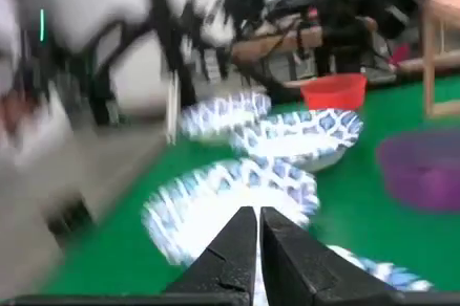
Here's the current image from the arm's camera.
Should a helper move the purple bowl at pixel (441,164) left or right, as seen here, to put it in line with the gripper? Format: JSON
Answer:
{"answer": "left"}
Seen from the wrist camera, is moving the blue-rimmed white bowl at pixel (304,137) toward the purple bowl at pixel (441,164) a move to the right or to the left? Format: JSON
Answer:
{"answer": "right"}
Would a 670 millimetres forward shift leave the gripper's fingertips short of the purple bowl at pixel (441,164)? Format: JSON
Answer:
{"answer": false}
